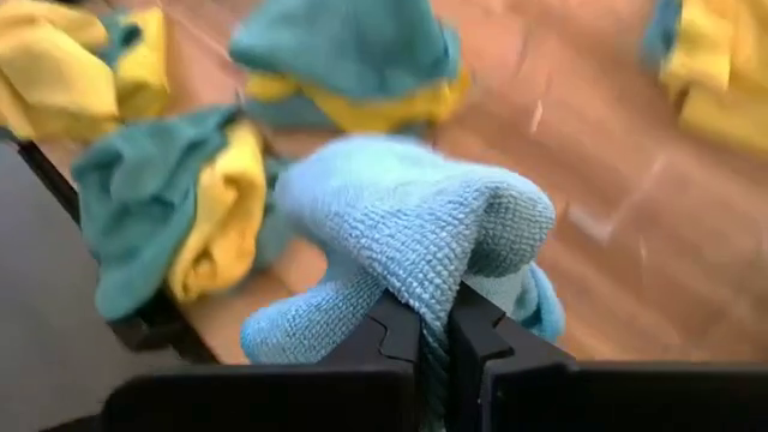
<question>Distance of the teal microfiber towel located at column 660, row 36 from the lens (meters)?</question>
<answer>Looking through the camera, the teal microfiber towel located at column 660, row 36 is about 0.348 m away.</answer>
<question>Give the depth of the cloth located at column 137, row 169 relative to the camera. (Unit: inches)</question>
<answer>Measured from the camera, the cloth located at column 137, row 169 is 12.9 in away.</answer>
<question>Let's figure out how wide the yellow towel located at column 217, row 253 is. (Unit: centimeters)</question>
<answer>The true width of the yellow towel located at column 217, row 253 is 5.5 cm.</answer>
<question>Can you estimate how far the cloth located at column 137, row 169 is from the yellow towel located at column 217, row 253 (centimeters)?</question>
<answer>The segment joining the yellow towel located at column 217, row 253 and the cloth located at column 137, row 169 has a length of 9.7 cm.</answer>
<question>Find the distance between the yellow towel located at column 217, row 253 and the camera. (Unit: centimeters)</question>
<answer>The yellow towel located at column 217, row 253 sits 33.4 cm from the camera.</answer>
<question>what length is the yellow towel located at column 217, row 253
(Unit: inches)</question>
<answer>The physical length of the yellow towel located at column 217, row 253 comes to roughly 6.5 in.</answer>
